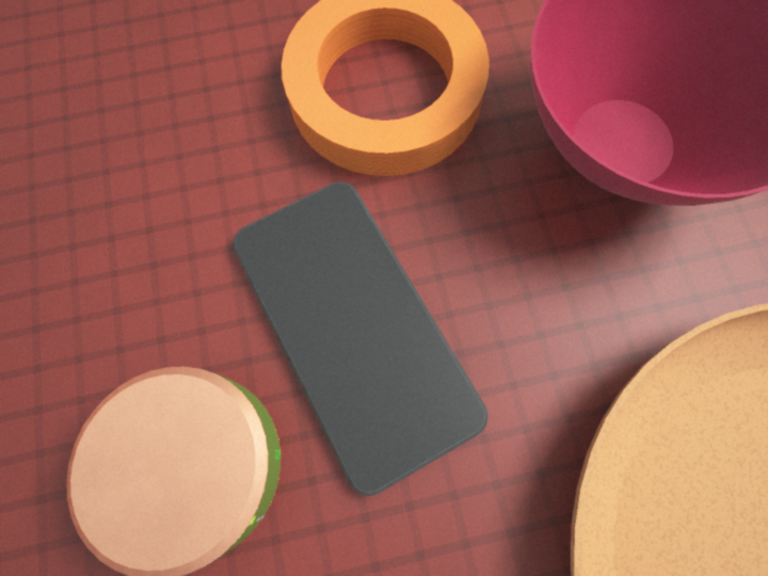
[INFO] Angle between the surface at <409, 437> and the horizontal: 0 deg
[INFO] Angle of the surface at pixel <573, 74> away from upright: 38 deg
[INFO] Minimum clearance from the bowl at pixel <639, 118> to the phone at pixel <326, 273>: 9.4 cm
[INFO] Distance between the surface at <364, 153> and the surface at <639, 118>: 16.1 cm
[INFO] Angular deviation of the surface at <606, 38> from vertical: 36 deg
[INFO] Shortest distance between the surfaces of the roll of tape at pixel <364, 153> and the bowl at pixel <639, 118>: 3.0 cm
